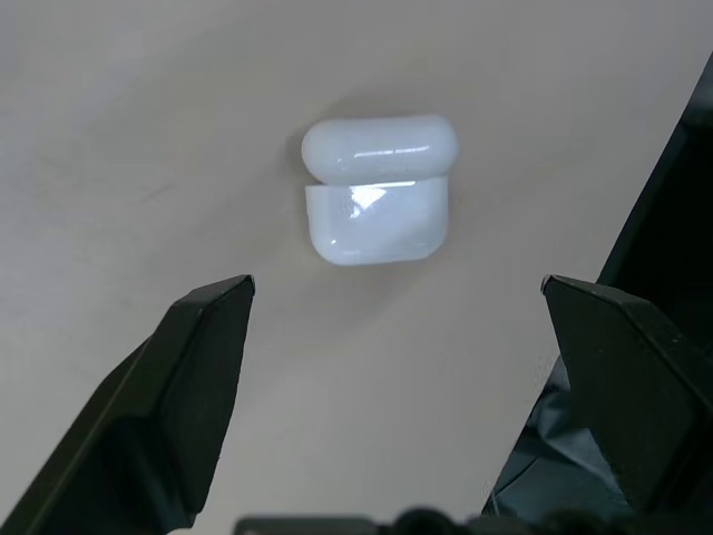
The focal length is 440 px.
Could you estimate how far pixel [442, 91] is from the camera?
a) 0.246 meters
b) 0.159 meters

b) 0.159 meters

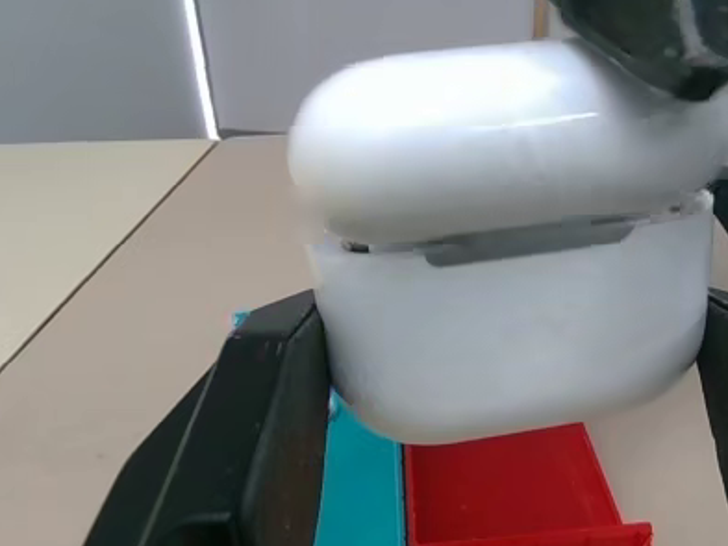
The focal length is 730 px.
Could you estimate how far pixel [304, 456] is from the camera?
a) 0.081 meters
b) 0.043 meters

a) 0.081 meters

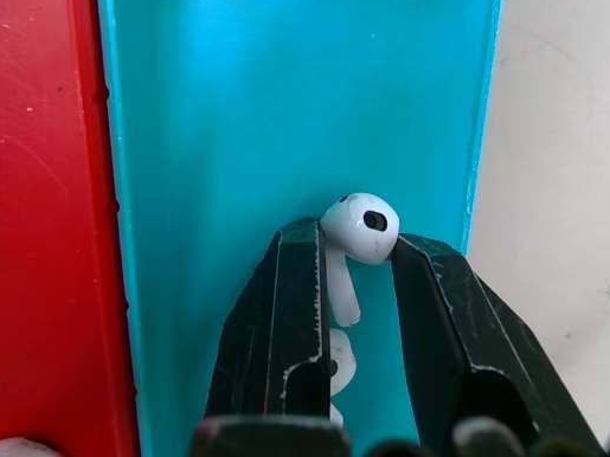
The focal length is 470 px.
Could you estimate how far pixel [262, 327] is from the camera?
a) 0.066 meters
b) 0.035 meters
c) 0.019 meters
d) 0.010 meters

a) 0.066 meters

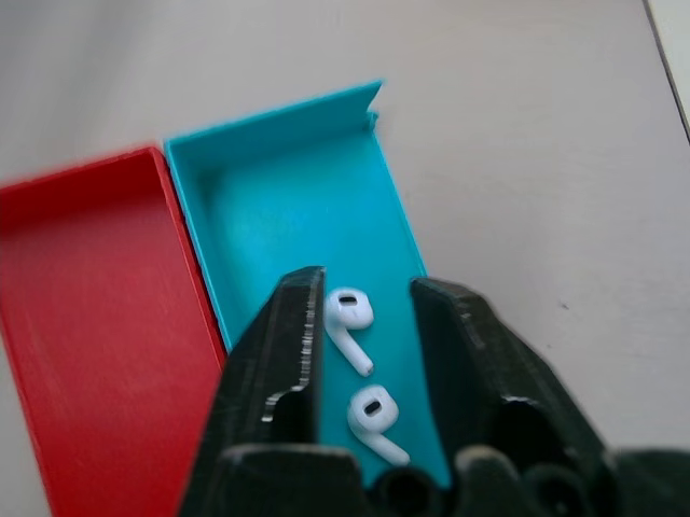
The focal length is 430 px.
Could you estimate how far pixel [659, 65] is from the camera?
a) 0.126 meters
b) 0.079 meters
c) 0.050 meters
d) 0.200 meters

d) 0.200 meters

